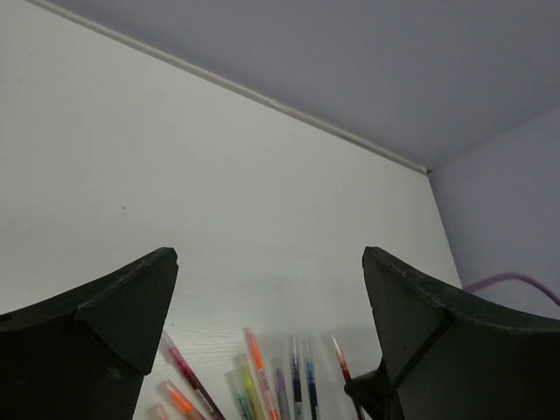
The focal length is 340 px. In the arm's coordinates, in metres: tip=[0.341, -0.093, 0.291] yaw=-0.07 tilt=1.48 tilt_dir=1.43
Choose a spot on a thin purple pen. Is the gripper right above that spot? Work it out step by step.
Thin purple pen: at (170, 347)
Where the gripper would land: (116, 352)
Error right in the picture ~ 0.053 m
Error up in the picture ~ 0.011 m
Picture right, in the arm's axes = (cos(yaw), sin(yaw)) = (cos(-0.07), sin(-0.07)) = (0.998, -0.070)
Picture up, in the arm's axes = (-sin(yaw), cos(yaw)) = (0.070, 0.998)
Move = error right * picture right + error up * picture up = 0.053 * (0.998, -0.070) + 0.011 * (0.070, 0.998) = (0.054, 0.007) m
New position = tip + move = (0.341, -0.093) + (0.054, 0.007) = (0.395, -0.086) m
Distance to move = sqrt(0.054**2 + 0.007**2) = 0.054 m
Lined up (within 0.02 m)? 0.054 >= 0.02, so no
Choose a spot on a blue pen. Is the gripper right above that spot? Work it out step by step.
Blue pen: at (310, 369)
Where the gripper would land: (116, 352)
Error right in the picture ~ 0.251 m
Error up in the picture ~ 0.005 m (measured parallel to the ground, though from here the point appears below the landing spot)
Picture right, in the arm's axes = (cos(yaw), sin(yaw)) = (cos(-0.07), sin(-0.07)) = (0.998, -0.070)
Picture up, in the arm's axes = (-sin(yaw), cos(yaw)) = (0.070, 0.998)
Move = error right * picture right + error up * picture up = 0.251 * (0.998, -0.070) + 0.005 * (0.070, 0.998) = (0.251, -0.013) m
New position = tip + move = (0.341, -0.093) + (0.251, -0.013) = (0.592, -0.106) m
Distance to move = sqrt(0.251**2 + (-0.013)**2) = 0.251 m
Lined up (within 0.02 m)? 0.251 >= 0.02, so no
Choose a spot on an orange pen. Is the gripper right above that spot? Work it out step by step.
Orange pen: at (265, 388)
Where the gripper would land: (116, 352)
Error right in the picture ~ 0.179 m
Error up in the picture ~ -0.023 m
Picture right, in the arm's axes = (cos(yaw), sin(yaw)) = (cos(-0.07), sin(-0.07)) = (0.998, -0.070)
Picture up, in the arm's axes = (-sin(yaw), cos(yaw)) = (0.070, 0.998)
Move = error right * picture right + error up * picture up = 0.179 * (0.998, -0.070) + (-0.023) * (0.070, 0.998) = (0.177, -0.035) m
New position = tip + move = (0.341, -0.093) + (0.177, -0.035) = (0.518, -0.128) m
Distance to move = sqrt(0.177**2 + (-0.035)**2) = 0.180 m
Lined up (within 0.02 m)? 0.180 >= 0.02, so no
